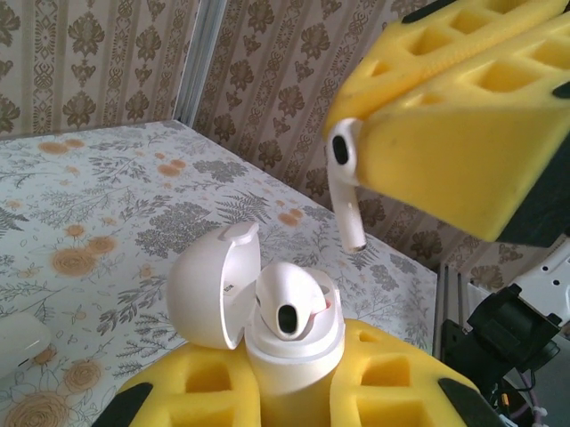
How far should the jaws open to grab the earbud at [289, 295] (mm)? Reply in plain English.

The physical width of the earbud at [289, 295] comes out to 13 mm.

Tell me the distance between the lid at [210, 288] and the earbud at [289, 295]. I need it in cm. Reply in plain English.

Going straight from the lid at [210, 288] to the earbud at [289, 295] covers 1.5 cm.

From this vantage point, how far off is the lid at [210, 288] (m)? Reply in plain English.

The distance between the lens and the lid at [210, 288] is 0.064 m.

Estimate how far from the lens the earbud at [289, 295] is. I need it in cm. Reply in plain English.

The estimated depth of the earbud at [289, 295] from the camera is 6.5 cm.

